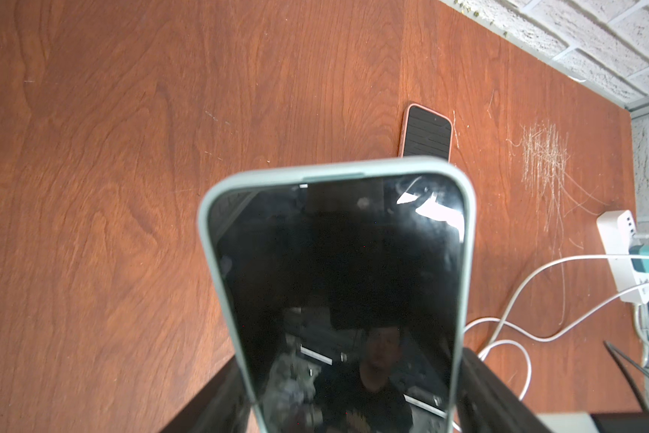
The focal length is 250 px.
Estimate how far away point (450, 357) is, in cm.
8.2
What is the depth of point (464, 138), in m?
0.364
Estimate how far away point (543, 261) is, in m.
0.401
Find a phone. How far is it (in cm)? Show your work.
Position in the image: (387, 211)
Edge pixels: (218, 295), (467, 295)
Apparent size = 467 − 218 = 249 px
True size ≈ 7.4 cm
Depth = focal length × true size ÷ apparent size = 250 × 7.4 ÷ 249 = 7.4 cm
